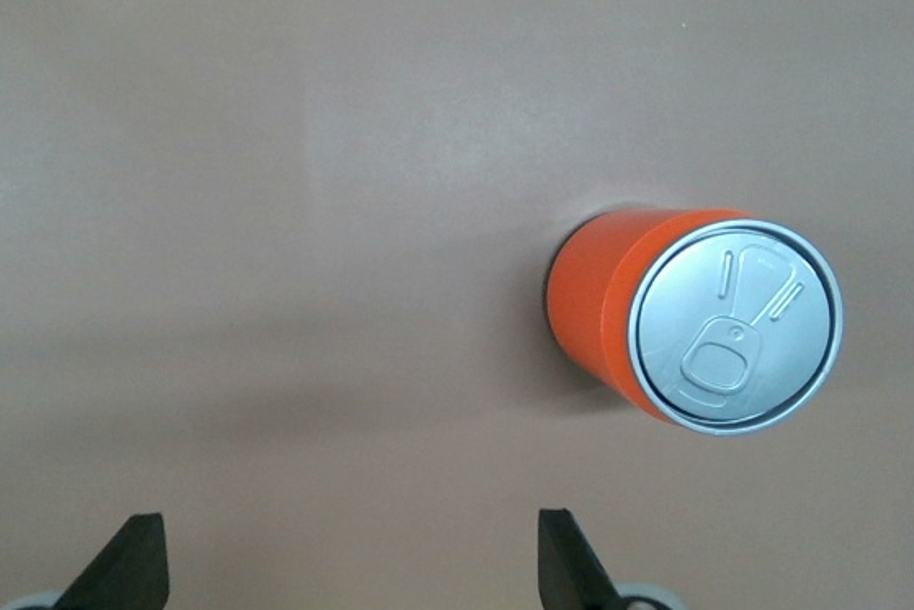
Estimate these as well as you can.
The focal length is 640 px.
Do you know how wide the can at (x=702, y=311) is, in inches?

6.4

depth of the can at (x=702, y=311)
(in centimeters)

46.7

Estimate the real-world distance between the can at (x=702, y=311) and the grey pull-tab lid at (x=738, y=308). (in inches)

1.1

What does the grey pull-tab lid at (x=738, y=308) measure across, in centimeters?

16.1

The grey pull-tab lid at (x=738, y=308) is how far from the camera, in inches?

18.4

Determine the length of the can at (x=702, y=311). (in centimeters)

25.2

